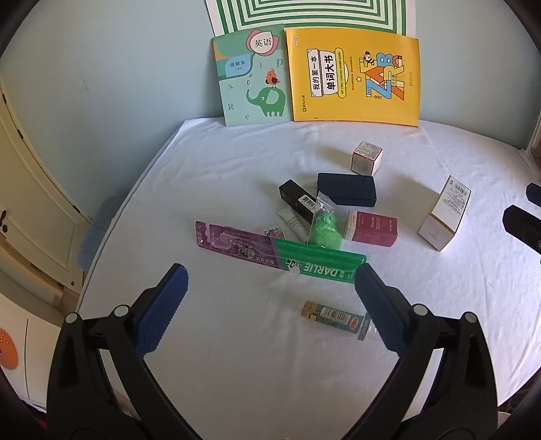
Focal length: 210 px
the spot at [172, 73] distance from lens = 17.8 in
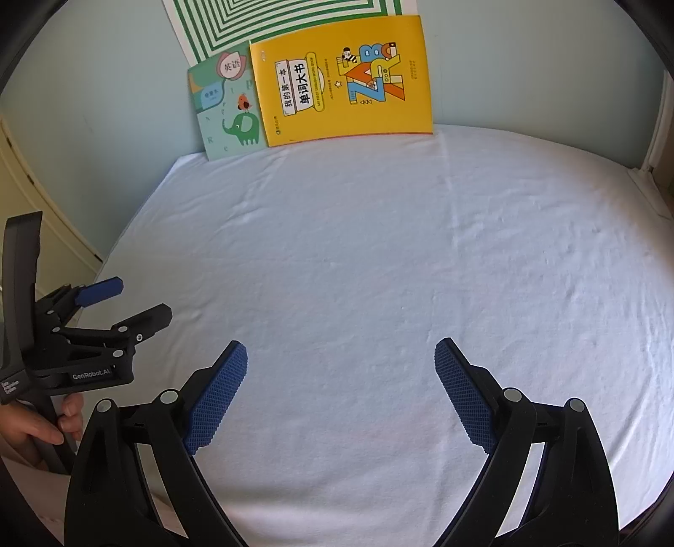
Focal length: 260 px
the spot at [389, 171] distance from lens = 13.8 in
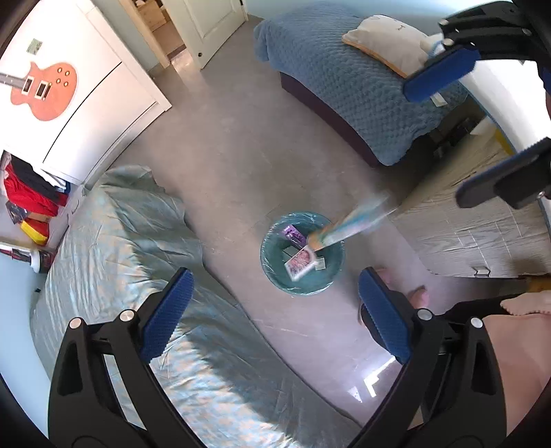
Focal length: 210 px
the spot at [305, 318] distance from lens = 30.9 in
